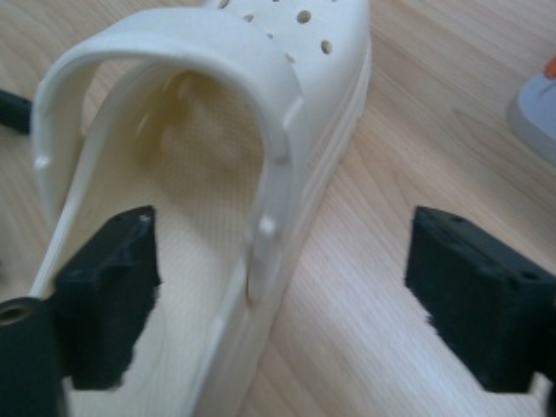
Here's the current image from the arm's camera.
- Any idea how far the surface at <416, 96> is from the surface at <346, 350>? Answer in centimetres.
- ~15.0 centimetres
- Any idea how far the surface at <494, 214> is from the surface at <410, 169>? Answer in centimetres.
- ~4.5 centimetres
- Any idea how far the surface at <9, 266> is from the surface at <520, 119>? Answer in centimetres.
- ~28.9 centimetres
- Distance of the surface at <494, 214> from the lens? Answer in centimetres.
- ~19.5 centimetres
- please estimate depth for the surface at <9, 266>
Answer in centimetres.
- ~19.8 centimetres
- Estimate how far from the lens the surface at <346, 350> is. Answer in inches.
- ~6.7 inches
